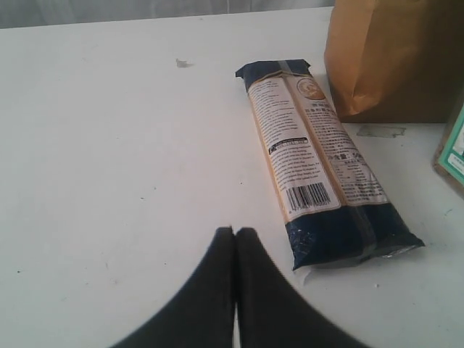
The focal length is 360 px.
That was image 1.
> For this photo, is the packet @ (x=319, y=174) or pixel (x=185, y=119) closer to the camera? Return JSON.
{"result": "packet @ (x=319, y=174)"}
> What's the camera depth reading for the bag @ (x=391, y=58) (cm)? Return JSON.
{"result_cm": 32.5}
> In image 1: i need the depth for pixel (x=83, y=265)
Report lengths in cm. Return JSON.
{"result_cm": 26.9}
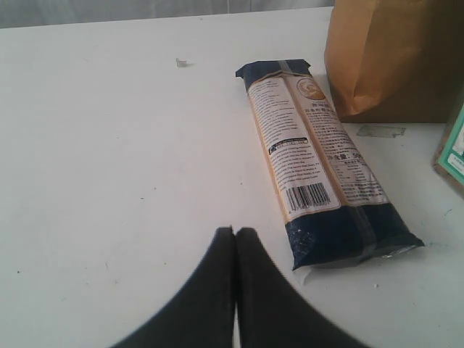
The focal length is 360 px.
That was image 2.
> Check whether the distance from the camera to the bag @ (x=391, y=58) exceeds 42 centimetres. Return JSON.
{"result": false}
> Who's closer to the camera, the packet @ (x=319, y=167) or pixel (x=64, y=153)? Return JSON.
{"result": "packet @ (x=319, y=167)"}
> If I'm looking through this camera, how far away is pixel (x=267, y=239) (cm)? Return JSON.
{"result_cm": 28.5}
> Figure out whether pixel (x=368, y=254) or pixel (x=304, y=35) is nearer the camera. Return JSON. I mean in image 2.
{"result": "pixel (x=368, y=254)"}
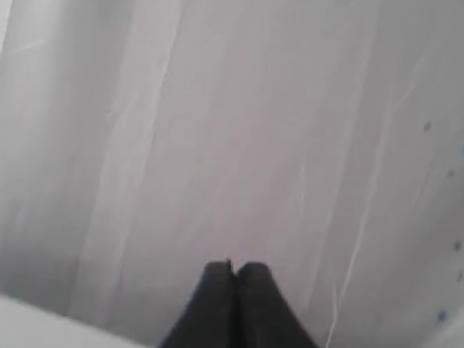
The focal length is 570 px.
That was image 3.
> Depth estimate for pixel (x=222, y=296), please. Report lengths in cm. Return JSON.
{"result_cm": 10.0}
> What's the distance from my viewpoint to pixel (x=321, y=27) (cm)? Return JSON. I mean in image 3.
{"result_cm": 76.9}
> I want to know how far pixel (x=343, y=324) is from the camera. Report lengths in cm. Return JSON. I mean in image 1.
{"result_cm": 23.2}
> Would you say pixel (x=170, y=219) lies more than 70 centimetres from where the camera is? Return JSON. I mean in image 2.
{"result": false}
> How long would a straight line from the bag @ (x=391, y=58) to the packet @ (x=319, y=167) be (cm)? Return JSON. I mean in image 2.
{"result_cm": 12.1}
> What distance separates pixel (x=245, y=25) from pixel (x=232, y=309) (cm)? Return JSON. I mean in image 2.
{"result_cm": 62.5}
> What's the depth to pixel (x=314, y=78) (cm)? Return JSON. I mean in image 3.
{"result_cm": 77.7}
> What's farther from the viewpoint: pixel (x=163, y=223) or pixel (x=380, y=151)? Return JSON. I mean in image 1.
{"result": "pixel (x=380, y=151)"}
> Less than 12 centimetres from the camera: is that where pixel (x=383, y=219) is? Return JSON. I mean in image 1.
{"result": false}
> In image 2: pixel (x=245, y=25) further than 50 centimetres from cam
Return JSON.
{"result": true}
